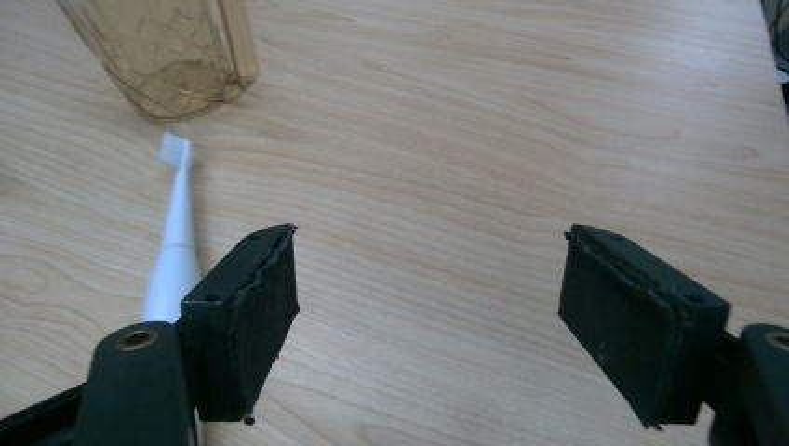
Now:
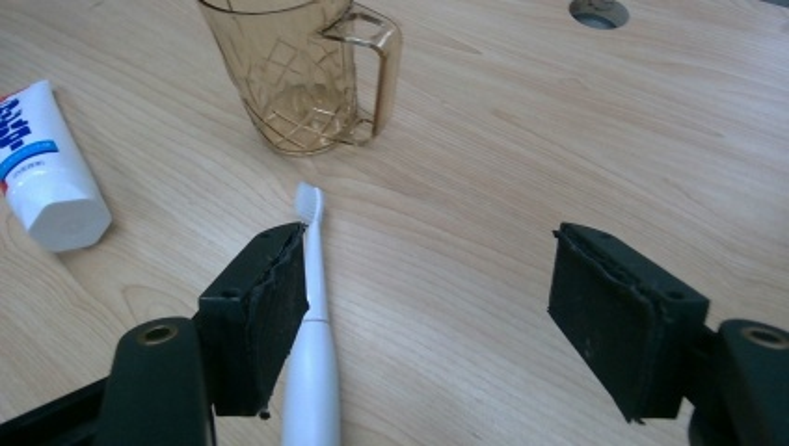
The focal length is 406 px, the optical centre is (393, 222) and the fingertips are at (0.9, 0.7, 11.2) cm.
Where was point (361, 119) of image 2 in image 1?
[234, 81]
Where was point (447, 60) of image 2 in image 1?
[321, 29]
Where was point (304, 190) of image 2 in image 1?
[169, 139]
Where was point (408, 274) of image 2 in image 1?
[282, 204]
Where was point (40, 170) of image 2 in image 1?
out of view
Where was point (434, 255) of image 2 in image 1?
[307, 185]
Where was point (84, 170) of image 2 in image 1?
out of view
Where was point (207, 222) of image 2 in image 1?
[77, 189]
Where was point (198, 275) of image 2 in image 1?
[62, 236]
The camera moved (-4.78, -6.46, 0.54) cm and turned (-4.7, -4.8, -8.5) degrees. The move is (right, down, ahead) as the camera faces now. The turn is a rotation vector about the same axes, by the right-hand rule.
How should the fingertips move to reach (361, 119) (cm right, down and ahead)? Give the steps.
Match in image 1: (234, 81)
Lens distortion: small
Corrected for the turn = (234, 81) rotated by (4.7, 4.8, 8.5) degrees = (292, 27)
Parallax in y = 27 - 119 = -92 px
Pixels from centre = 27 - 222 = -195 px
Depth = (focal length × move down - pixels from centre × move ahead) / parallax = (406 × (-6.46) - (-195) × 0.54) / (-92) = (-2622.76 - (-105.3)) / (-92) = -2517.46 / (-92) = 27.4 cm
Right of the camera = (x - centre x) × depth / focal length = (361 - 393) × 27.4 / 406 = -2.2 cm
Down from the camera = (y - centre y) × depth / focal length = (119 - 222) × 27.4 / 406 = -7.0 cm
Offset = (right, down, depth) - fingertips = (-2.2, -7.0, 27.4) - (0.9, 0.7, 11.2) = (-3.1, -7.7, 16.2) cm
Would the fingertips close on that exact spot? no
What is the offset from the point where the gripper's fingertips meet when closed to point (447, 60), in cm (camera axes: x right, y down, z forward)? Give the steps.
Match in image 1: (321, 29)
Lens distortion: small
Corrected for the turn = (321, 29) rotated by (4.7, 4.8, 8.5) degrees = (386, -18)
Parallax in y = -18 - 60 = -78 px
Pixels from centre = -18 - 222 = -240 px
Depth = (focal length × move down - pixels from centre × move ahead) / parallax = (406 × (-6.46) - (-240) × 0.54) / (-78) = (-2622.76 - (-129.6)) / (-78) = -2493.16 / (-78) = 32.0 cm
Right of the camera = (x - centre x) × depth / focal length = (447 - 393) × 32.0 / 406 = 4.3 cm
Down from the camera = (y - centre y) × depth / focal length = (60 - 222) × 32.0 / 406 = -12.8 cm
Offset = (right, down, depth) - fingertips = (4.3, -12.8, 32.0) - (0.9, 0.7, 11.2) = (3.4, -13.5, 20.8) cm
Would the fingertips close on that exact spot? no
